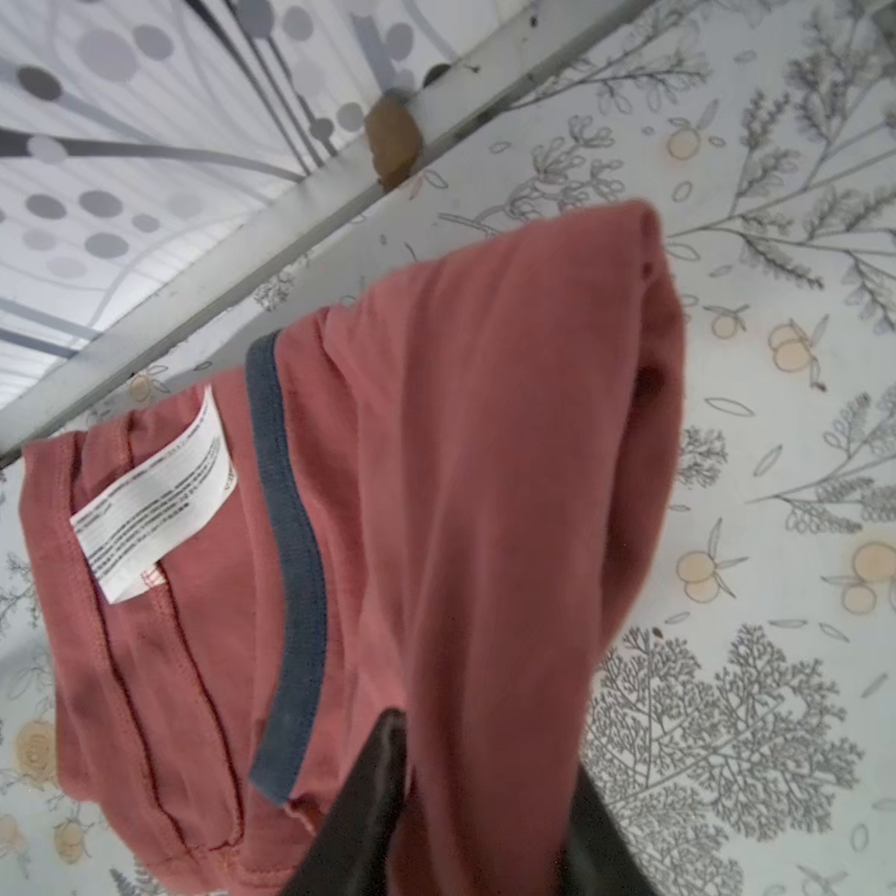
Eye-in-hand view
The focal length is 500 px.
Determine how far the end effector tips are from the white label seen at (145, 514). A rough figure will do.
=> 16 cm from the fingertips.
